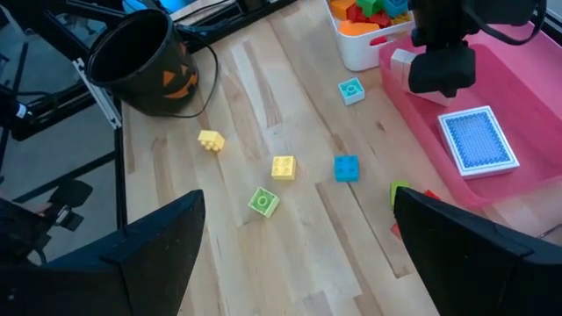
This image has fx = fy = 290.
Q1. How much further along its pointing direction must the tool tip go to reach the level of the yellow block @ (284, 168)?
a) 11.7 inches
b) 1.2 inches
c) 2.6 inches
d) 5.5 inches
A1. a

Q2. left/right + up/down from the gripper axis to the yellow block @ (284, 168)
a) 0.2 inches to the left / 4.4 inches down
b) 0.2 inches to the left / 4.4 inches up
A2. a

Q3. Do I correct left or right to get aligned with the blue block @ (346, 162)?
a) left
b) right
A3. b

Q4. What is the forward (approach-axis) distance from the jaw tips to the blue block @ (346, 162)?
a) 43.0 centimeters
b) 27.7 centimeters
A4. b

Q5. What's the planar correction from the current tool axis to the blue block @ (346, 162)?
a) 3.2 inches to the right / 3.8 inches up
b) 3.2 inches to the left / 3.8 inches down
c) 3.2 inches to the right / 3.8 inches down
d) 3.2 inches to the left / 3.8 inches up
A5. c

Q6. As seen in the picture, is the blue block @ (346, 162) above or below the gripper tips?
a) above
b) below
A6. a

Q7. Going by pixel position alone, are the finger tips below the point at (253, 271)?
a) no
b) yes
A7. a

